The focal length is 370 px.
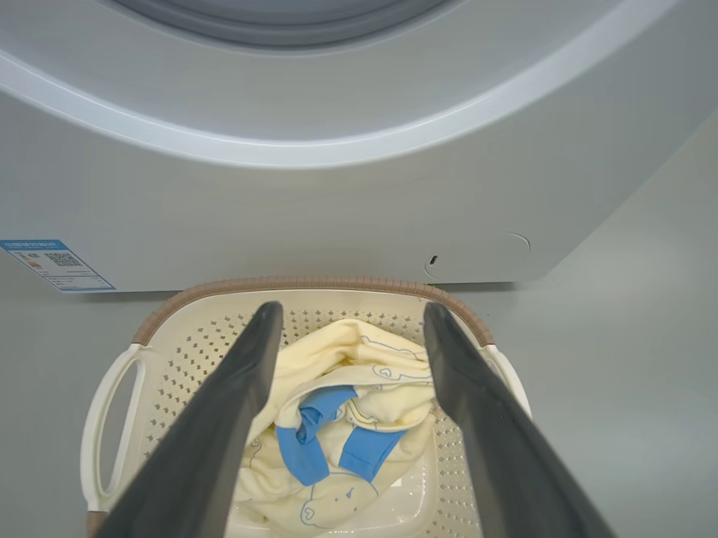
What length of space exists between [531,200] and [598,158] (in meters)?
0.057

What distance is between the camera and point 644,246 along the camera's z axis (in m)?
0.544

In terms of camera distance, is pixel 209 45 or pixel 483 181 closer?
pixel 209 45

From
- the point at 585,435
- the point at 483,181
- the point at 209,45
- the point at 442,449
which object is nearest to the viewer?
the point at 209,45

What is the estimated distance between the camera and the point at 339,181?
27.7cm

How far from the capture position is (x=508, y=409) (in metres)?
0.073

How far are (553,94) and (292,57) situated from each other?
0.159m

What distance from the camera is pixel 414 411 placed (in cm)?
32.0

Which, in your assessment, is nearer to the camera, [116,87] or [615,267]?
[116,87]

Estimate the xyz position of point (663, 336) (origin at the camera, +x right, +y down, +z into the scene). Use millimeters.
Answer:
(388, 86, 469)

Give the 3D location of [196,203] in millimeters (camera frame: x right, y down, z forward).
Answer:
(-128, -51, 288)

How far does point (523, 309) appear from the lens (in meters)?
0.472

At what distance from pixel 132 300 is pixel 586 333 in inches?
21.76

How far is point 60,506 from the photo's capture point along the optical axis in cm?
32.8

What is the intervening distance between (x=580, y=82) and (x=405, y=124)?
10.8 centimetres

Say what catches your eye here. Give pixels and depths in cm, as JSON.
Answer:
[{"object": "blue energy sticker", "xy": [54, 264], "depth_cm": 35.3}]

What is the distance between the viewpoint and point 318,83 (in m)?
0.227

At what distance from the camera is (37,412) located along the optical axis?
366 mm
